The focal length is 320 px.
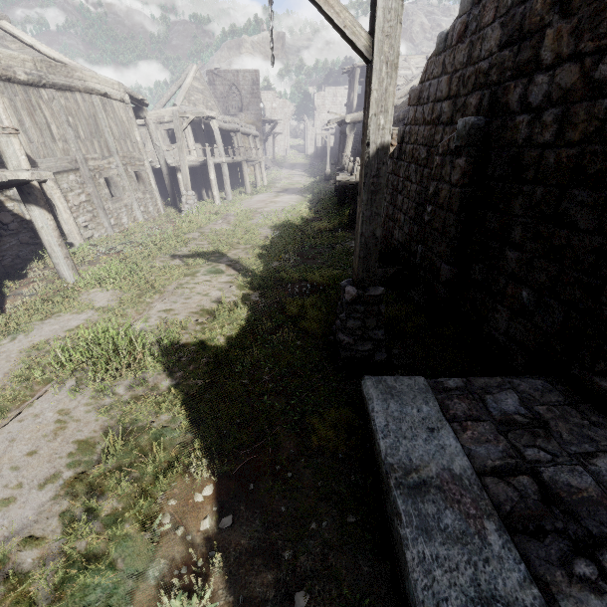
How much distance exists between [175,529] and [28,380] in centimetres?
331

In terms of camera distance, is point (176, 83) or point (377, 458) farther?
point (176, 83)

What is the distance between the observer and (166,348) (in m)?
4.92

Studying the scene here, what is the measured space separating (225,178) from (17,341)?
1930 centimetres

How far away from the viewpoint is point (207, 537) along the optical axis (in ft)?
9.22

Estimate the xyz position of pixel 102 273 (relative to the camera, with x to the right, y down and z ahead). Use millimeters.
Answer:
(-4795, -732, 7513)

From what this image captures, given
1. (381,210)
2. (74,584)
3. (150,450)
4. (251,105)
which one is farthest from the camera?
(251,105)

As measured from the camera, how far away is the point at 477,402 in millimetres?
3429

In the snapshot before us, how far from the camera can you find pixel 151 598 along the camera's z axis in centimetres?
237

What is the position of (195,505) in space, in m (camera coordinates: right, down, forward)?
(-1.05, 1.96, 3.06)

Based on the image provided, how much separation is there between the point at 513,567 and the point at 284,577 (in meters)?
1.67

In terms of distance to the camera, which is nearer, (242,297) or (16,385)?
(16,385)

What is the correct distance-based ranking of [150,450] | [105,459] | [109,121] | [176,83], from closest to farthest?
[105,459], [150,450], [109,121], [176,83]

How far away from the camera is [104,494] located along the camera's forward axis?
9.75ft

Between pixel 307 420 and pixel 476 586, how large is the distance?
2171mm

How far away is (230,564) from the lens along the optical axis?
2.63 metres

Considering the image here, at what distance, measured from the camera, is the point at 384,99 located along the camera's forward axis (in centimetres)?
363

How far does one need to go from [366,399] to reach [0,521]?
350 cm

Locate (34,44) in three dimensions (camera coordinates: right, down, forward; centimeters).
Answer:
(-1163, -1120, 1361)

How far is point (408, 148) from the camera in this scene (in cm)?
824

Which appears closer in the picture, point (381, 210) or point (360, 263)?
point (381, 210)

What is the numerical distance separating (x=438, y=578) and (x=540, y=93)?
200 inches

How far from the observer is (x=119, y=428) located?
3626 millimetres
